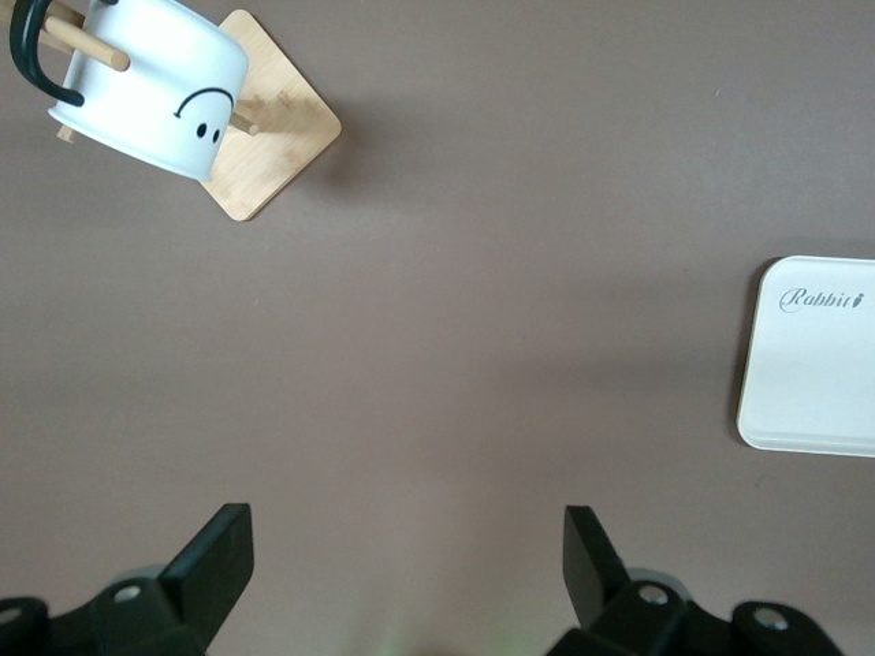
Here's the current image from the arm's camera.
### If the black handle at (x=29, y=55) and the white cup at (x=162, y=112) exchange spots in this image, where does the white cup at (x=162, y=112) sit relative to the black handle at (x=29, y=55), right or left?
Left.

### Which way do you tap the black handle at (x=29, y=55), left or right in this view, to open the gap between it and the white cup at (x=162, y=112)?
Left.

